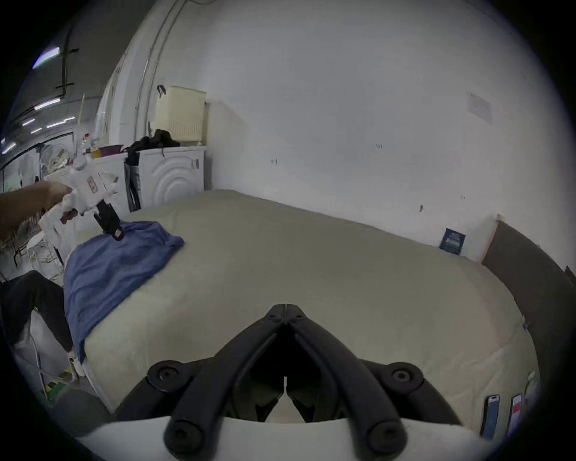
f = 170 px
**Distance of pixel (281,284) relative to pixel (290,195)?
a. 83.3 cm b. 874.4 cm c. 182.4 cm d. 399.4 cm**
a. 83.3 cm

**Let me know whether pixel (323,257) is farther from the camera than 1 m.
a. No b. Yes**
a. No

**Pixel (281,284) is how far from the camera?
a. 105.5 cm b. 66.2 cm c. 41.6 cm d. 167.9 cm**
c. 41.6 cm

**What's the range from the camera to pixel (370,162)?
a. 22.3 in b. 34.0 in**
b. 34.0 in

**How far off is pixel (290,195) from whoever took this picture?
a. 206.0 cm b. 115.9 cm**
b. 115.9 cm

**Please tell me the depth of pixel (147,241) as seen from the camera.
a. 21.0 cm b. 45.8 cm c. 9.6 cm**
b. 45.8 cm

